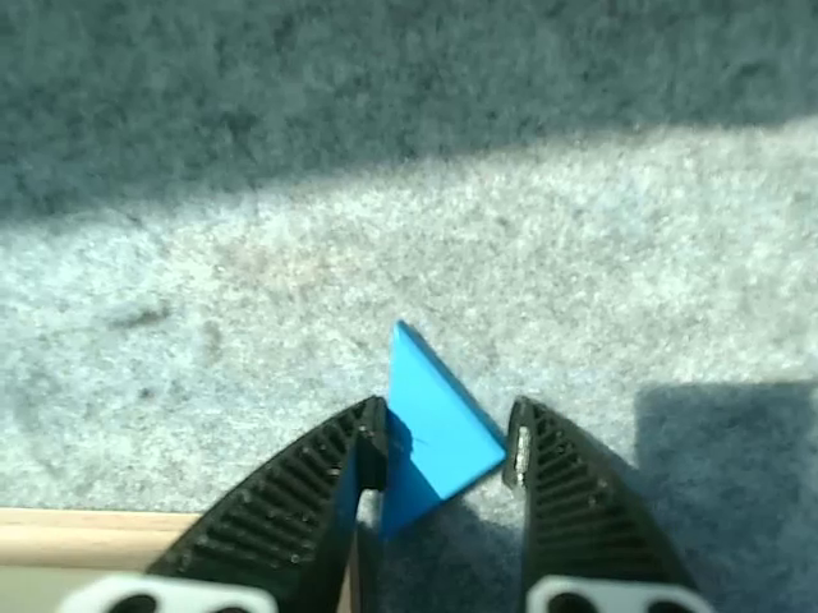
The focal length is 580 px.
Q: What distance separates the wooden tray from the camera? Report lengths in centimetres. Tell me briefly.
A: 13.4 centimetres from the camera.
